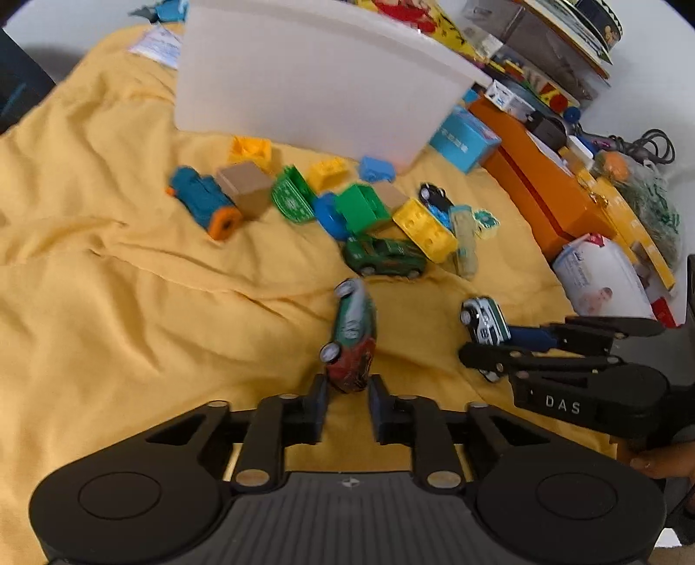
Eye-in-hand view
Give me the depth of the spot at (527,101).
=> 47.0cm
Depth estimate for the spot at (398,374), please.
=> 18.5cm
Of the spot at (532,340) and the yellow blanket at (108,313), which lies nearer to the camera?
=> The yellow blanket at (108,313)
Of the spot at (349,399) and the spot at (101,431), which one is farther from the camera?
=> The spot at (349,399)
